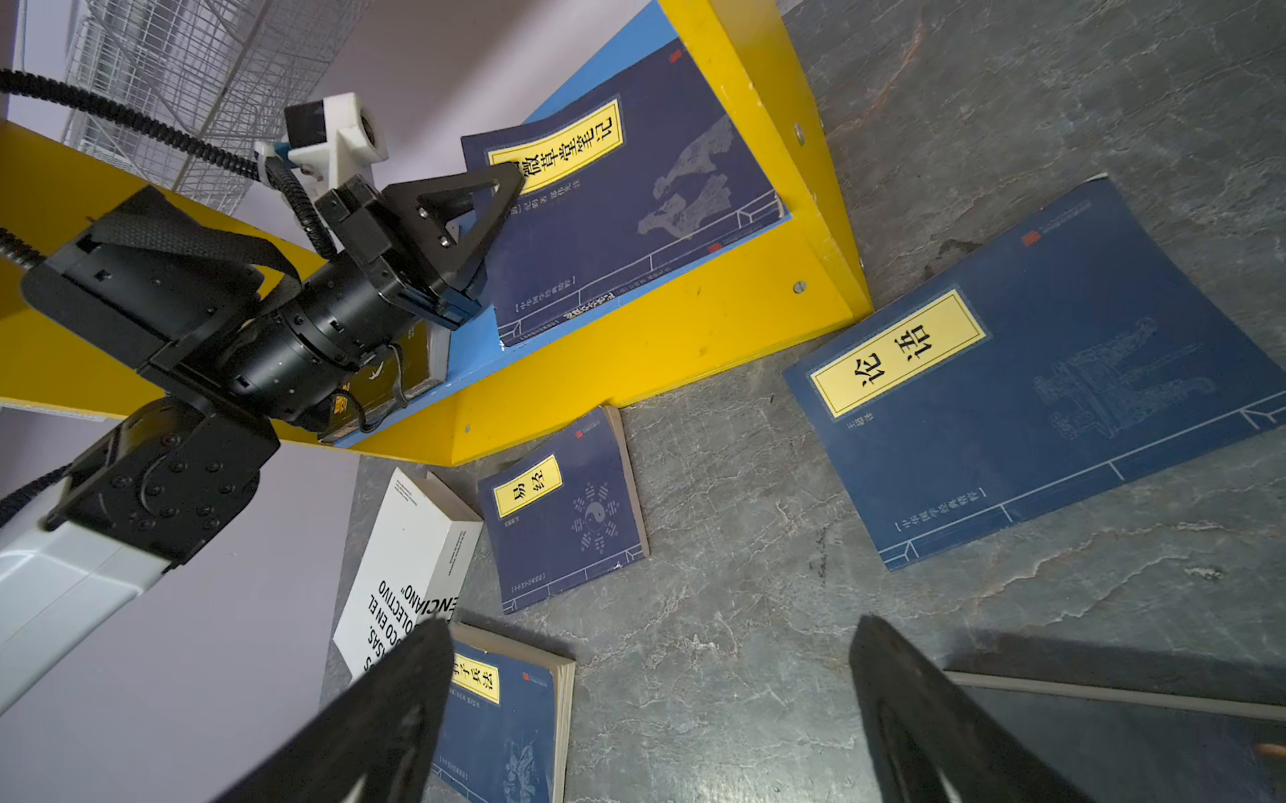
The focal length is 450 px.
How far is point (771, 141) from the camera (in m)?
0.175
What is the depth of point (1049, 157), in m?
0.274
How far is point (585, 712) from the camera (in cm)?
37.5
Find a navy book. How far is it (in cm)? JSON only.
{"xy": [645, 182], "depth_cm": 24.9}
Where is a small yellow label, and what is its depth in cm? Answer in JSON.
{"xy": [940, 330], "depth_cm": 26.4}
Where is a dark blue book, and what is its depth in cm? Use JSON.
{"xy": [1055, 372], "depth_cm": 23.7}
